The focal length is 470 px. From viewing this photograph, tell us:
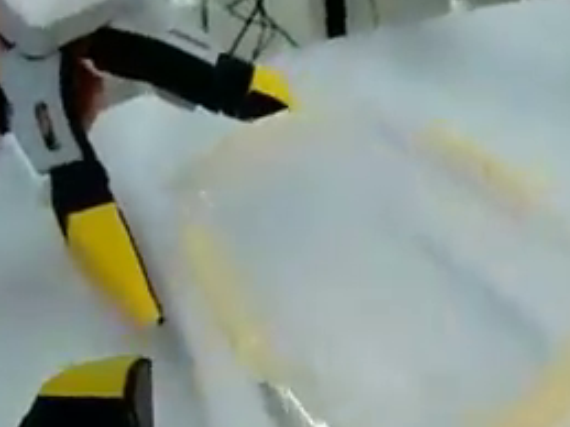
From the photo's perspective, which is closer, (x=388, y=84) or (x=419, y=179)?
(x=419, y=179)

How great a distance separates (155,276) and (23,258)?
4.90 inches

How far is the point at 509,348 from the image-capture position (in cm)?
17.8

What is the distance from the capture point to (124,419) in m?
0.087

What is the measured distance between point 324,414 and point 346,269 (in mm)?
84

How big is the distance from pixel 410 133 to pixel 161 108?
266 millimetres

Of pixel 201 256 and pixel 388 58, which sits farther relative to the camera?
pixel 388 58

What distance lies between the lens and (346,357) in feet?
0.643

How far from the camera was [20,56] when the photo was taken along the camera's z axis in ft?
0.592

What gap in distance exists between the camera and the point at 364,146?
336mm

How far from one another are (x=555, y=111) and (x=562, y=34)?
25.2 cm

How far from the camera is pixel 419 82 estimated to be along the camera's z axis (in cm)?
41.8

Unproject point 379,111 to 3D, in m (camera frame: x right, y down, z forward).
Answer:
(0.078, -0.086, 0.380)

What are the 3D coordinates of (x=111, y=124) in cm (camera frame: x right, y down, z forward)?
(-19.0, -8.8, 47.0)

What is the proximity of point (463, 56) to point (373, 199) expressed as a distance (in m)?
0.278

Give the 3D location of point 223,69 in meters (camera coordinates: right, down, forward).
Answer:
(-0.036, -0.077, 0.248)

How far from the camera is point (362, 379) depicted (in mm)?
185

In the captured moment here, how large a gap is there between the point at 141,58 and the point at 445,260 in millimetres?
196

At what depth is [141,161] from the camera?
1.262 feet

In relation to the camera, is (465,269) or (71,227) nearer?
(71,227)

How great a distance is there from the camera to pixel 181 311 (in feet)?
0.780

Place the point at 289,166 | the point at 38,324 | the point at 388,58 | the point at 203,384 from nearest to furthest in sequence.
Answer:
the point at 203,384 → the point at 38,324 → the point at 289,166 → the point at 388,58

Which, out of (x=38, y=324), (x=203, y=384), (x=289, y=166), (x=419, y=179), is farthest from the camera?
(x=289, y=166)
